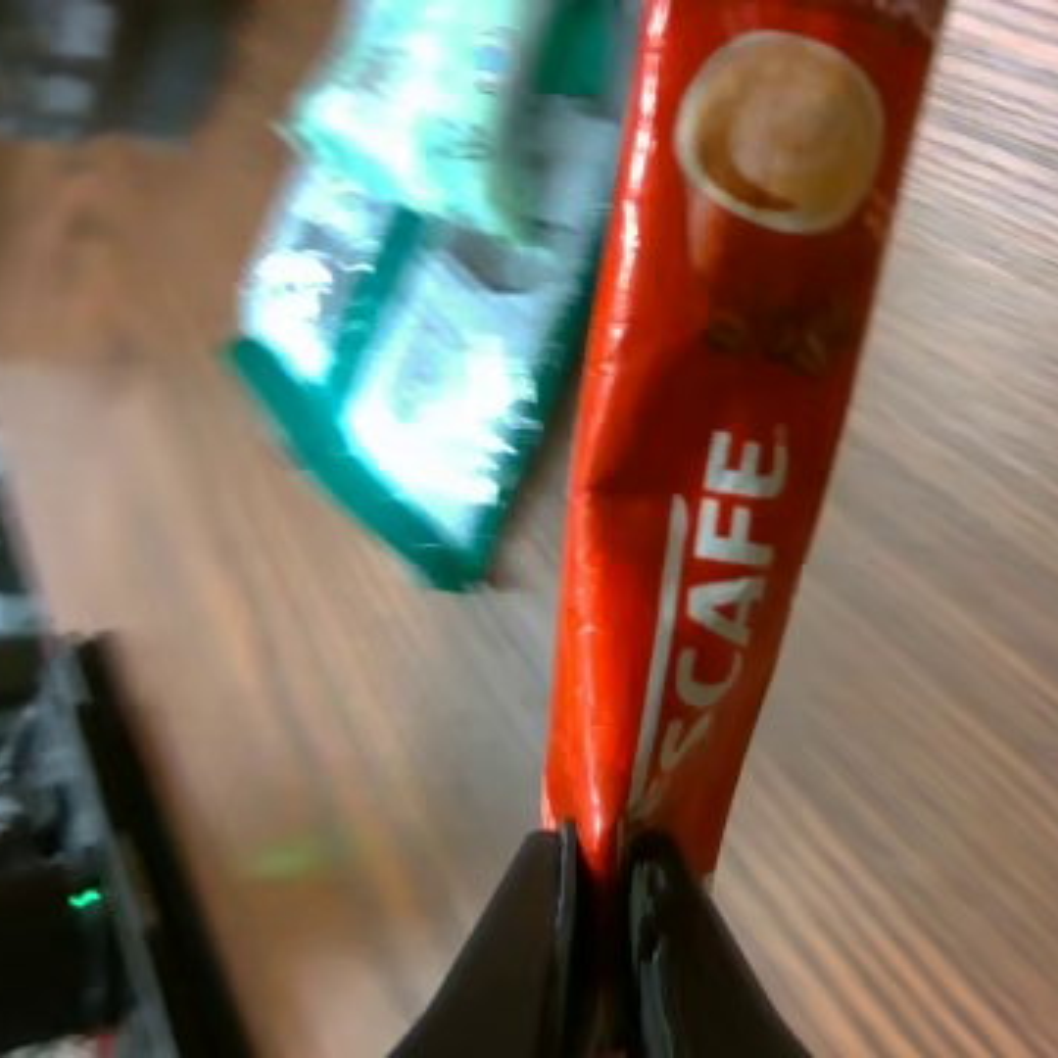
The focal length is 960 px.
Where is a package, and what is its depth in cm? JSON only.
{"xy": [780, 83], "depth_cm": 7.3}
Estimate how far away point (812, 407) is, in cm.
8.2
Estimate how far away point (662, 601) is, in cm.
8.4
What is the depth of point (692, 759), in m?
0.09
